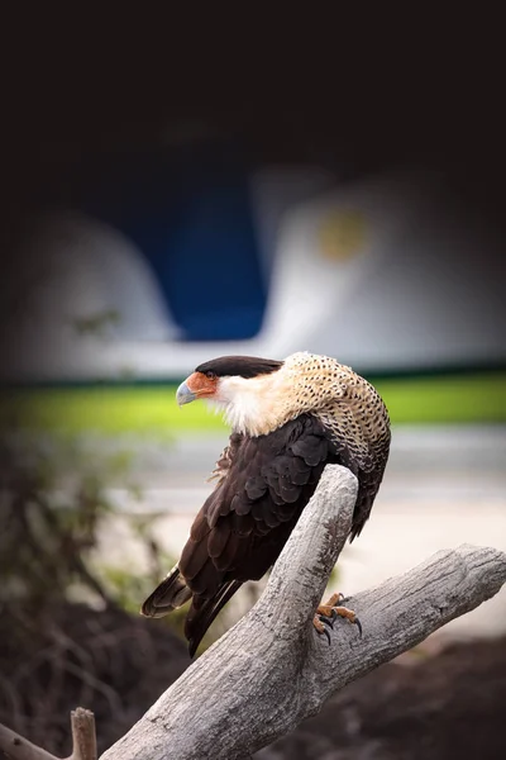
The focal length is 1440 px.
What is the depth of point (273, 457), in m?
1.433
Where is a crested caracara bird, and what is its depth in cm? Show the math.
Pixel: (271, 471)
Edge pixels: (190, 654), (334, 360)
Span in the image = sqrt((334 - 190)^2 + (654 - 360)^2) = 327 px
Actual span: about 33.0 cm
Depth = focal length * actual span / span in the image = 1440 * 33.0 / 327 = 145.3 cm
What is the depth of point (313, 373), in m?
1.454
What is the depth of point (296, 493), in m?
1.415
